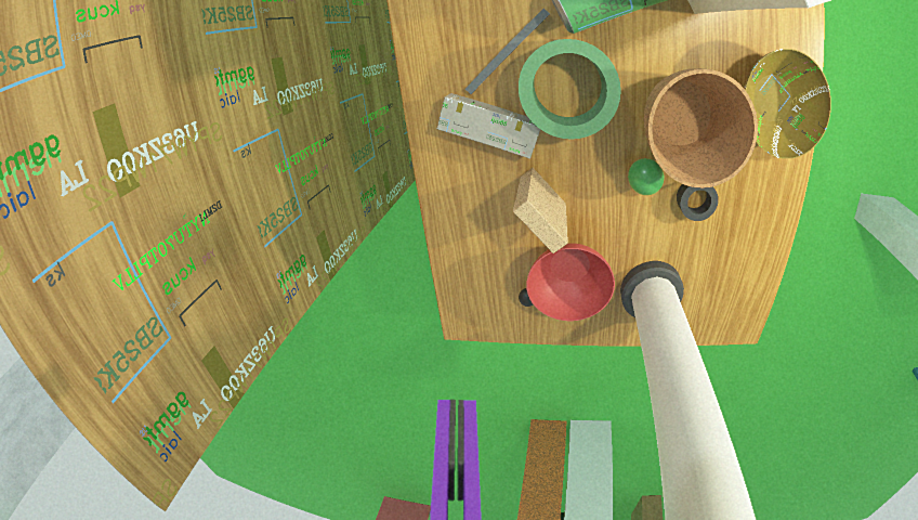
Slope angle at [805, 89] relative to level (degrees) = 44 degrees
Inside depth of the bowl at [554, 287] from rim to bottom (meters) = 0.049 m
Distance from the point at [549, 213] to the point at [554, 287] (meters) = 0.157 m
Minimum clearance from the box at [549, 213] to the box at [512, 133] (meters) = 0.020 m
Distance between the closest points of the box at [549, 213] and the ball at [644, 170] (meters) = 0.083 m
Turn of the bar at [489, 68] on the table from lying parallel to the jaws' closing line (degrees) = 50 degrees
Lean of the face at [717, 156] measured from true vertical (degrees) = 12 degrees
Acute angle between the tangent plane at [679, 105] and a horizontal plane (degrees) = 0 degrees
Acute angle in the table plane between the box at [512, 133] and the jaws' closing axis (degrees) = 14 degrees
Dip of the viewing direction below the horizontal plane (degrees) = 56 degrees
